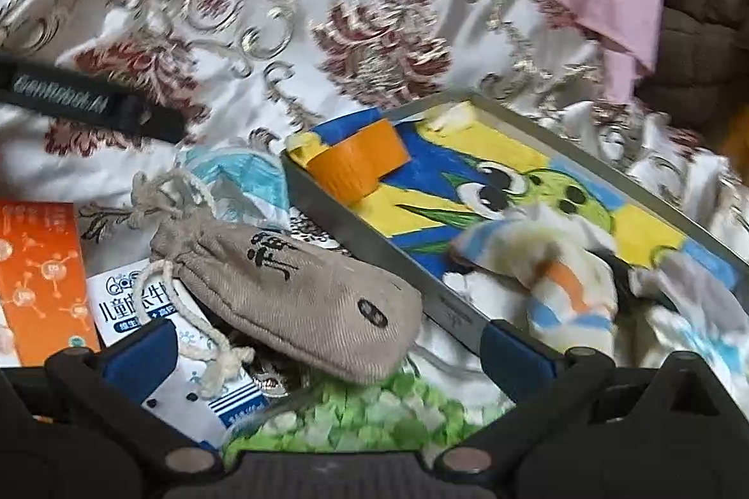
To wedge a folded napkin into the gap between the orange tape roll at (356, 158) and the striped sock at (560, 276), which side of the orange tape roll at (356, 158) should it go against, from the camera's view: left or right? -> right
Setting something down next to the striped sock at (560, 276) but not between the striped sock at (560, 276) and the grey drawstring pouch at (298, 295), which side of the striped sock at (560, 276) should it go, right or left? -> right
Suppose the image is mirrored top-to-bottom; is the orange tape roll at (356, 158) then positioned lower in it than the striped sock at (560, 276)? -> yes
